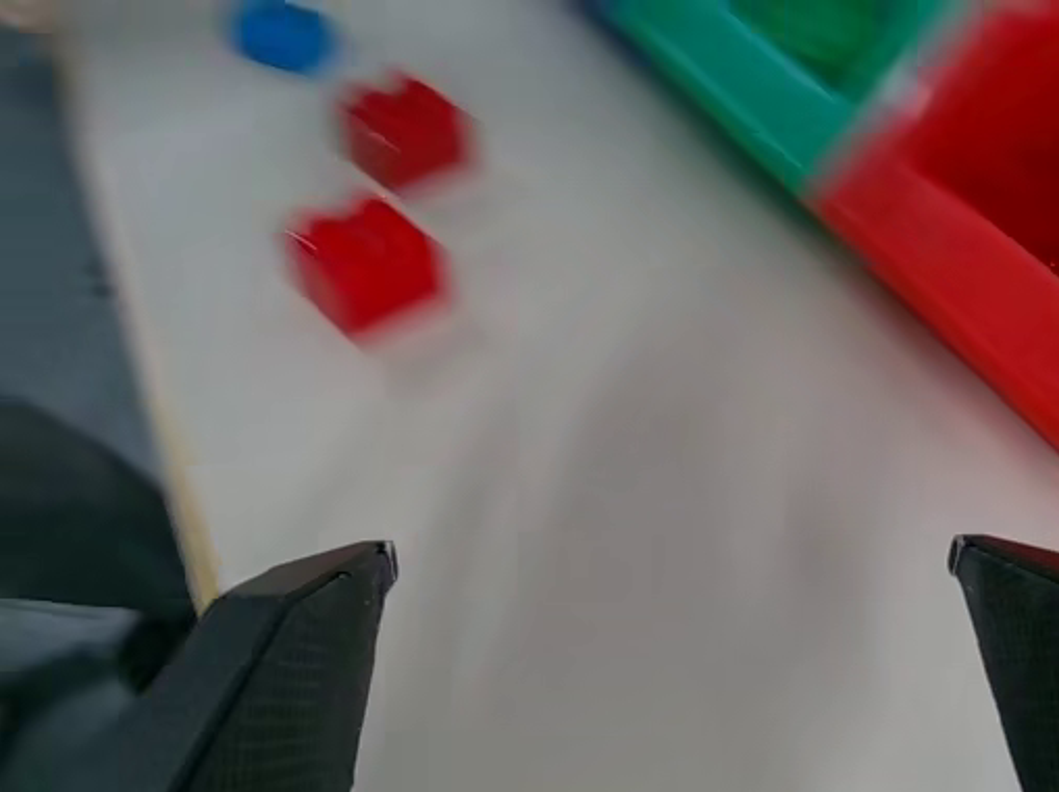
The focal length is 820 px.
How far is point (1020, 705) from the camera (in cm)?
8.8
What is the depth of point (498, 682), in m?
0.180
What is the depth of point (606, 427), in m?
0.228
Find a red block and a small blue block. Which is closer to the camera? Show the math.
Red block: pixel (404, 134), depth ≈ 25.5 cm
Small blue block: pixel (283, 36), depth ≈ 29.1 cm
Compare the depths: 25.5 < 29.1
Answer: red block
